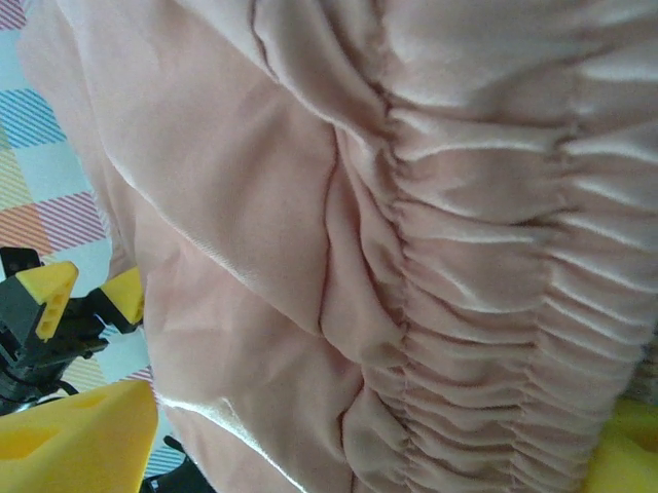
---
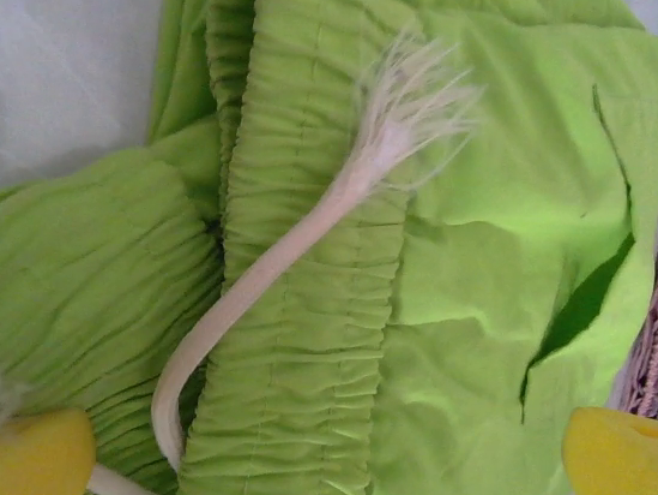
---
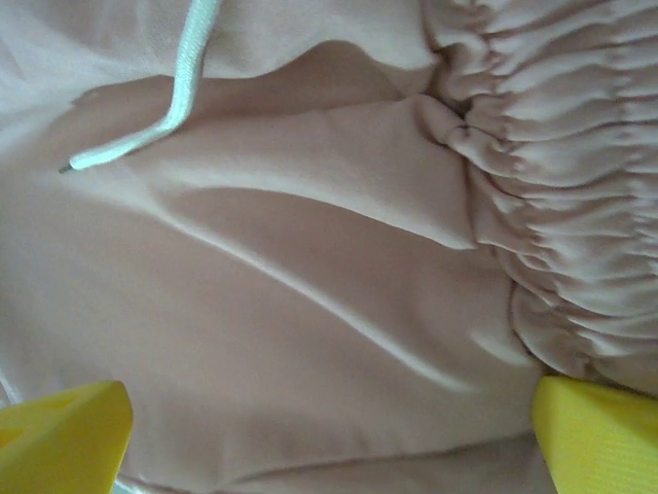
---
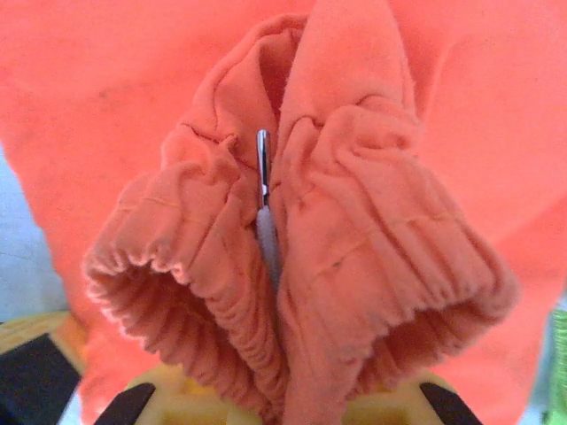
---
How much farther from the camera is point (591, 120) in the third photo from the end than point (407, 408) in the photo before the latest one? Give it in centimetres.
5.2cm
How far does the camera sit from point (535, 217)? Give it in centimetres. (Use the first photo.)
6.1cm
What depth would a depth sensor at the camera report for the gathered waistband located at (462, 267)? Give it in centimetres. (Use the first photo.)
6.6cm
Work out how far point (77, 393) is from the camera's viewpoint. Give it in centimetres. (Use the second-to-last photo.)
8.4cm
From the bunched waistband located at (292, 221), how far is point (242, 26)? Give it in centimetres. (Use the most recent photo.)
13.8cm
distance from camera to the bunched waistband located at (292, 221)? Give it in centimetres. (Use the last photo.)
6.6cm
